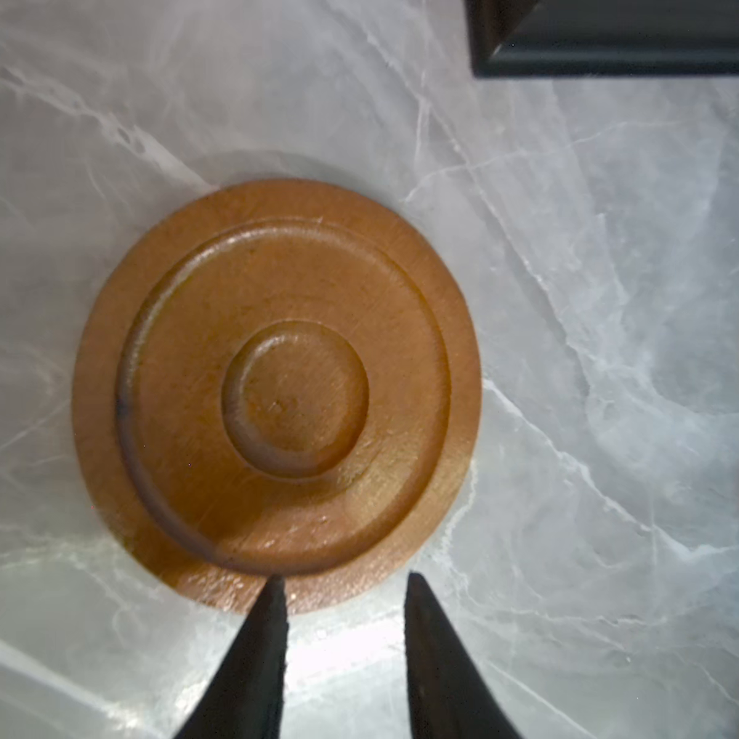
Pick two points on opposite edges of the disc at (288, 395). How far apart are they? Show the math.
Physical size ≈ 10.9 cm
Endpoints: (74, 393), (479, 397)
Size in pixels = √((479 - 74)² + (397 - 393)²) = 405 px
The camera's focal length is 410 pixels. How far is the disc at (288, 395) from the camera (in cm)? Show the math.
Depth = focal length · physical size / size in pixels = 410 · 10.9 / 405 = 11.0 cm
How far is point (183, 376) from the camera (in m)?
0.107
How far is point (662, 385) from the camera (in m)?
0.160
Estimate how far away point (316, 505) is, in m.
0.120
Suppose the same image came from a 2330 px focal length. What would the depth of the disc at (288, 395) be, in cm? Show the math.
Depth = focal length · physical size / size in pixels = 2330 · 10.9 / 405 = 62.7 cm
